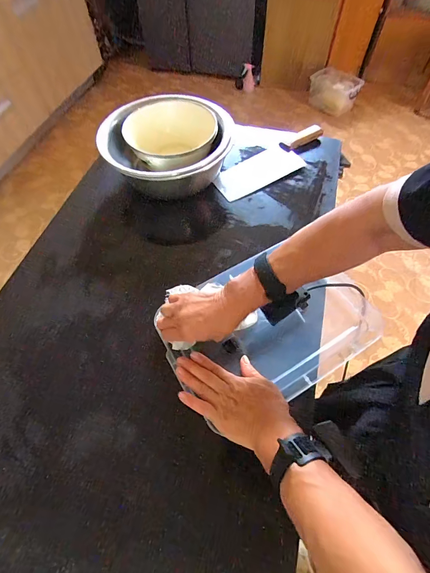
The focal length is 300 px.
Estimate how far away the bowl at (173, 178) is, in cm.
66.9
